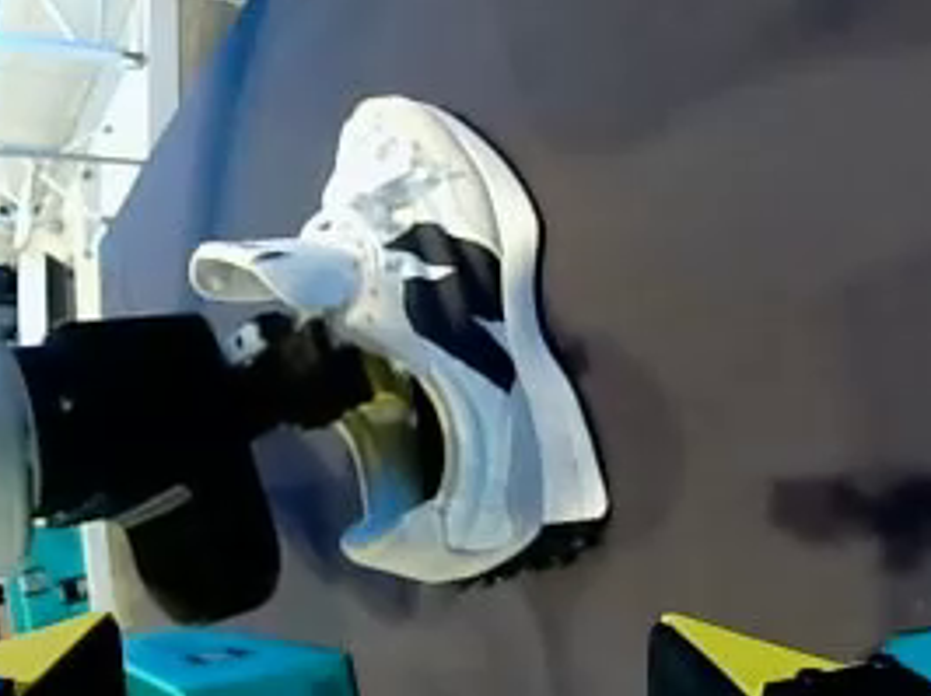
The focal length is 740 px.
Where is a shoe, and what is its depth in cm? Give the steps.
Pixel: (414, 260)
Edge pixels: (329, 184), (534, 546)
Apparent size = sqrt((534 - 329)**2 + (546 - 184)**2) = 416 px
Physical size ~ 20.9 cm
Distance = focal length * physical size / apparent size = 740 * 20.9 / 416 = 37.2 cm
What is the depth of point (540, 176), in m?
0.39
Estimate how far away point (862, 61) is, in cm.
23.9
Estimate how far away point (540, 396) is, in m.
0.35
